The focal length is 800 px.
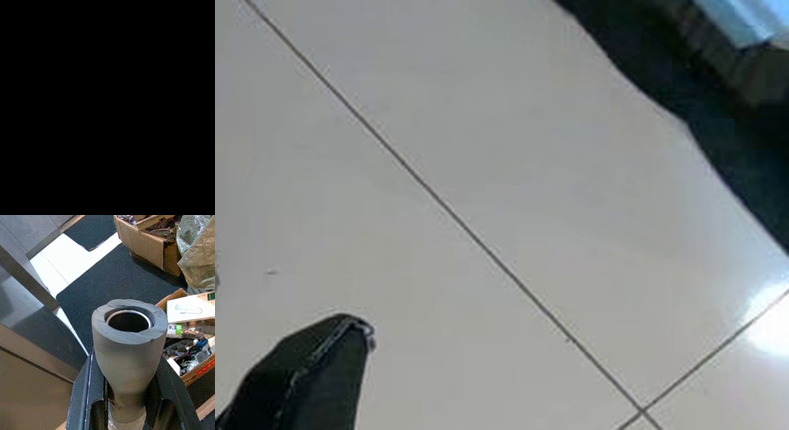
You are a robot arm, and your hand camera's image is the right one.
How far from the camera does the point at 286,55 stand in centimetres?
66.0

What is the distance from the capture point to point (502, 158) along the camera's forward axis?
24.64 inches

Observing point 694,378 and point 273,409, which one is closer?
point 273,409

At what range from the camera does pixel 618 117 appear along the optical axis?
0.586 metres

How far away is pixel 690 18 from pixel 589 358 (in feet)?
0.917

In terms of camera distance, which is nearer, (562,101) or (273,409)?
(273,409)

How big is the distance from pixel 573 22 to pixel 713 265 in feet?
0.696

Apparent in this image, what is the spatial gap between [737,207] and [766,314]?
0.089m

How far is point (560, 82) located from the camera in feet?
1.946

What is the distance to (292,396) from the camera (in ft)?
0.279

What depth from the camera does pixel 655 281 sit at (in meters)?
0.614

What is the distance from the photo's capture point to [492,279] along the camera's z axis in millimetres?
650

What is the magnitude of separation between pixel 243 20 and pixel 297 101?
0.080m

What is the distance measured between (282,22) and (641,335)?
38.7 centimetres

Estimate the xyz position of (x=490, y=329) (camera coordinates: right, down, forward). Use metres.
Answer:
(-0.009, 0.096, 0.657)

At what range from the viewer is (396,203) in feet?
2.158

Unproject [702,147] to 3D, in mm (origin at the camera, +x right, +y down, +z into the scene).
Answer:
(148, -51, 576)

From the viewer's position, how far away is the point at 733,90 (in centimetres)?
55.6

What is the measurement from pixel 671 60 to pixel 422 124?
0.204 metres

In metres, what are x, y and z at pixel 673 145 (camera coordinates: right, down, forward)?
(0.127, -0.053, 0.580)
